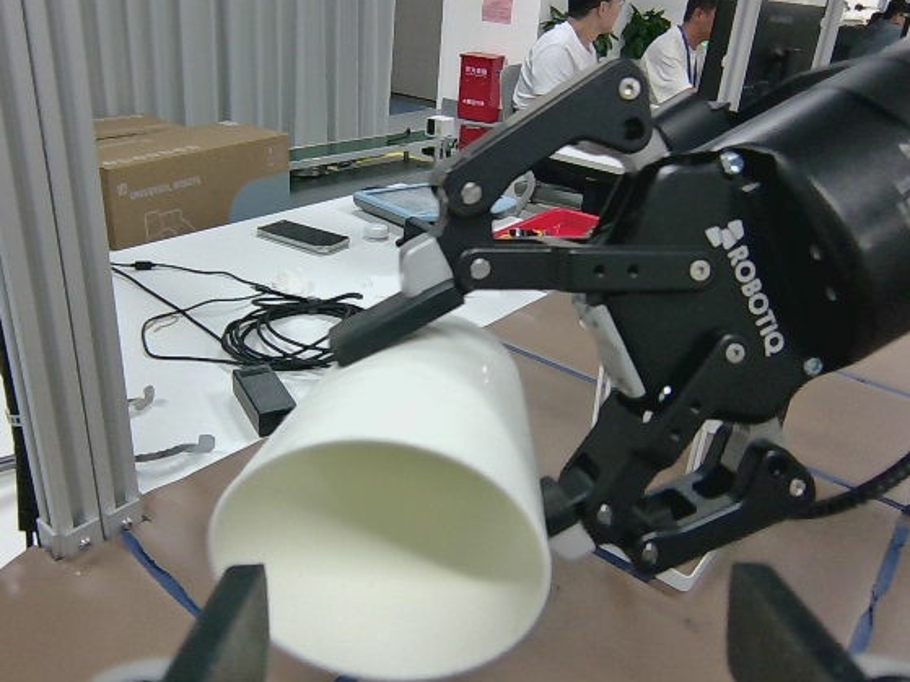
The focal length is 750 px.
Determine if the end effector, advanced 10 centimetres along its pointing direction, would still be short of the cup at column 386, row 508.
No.

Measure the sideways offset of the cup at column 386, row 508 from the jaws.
Left: 3.1 centimetres.

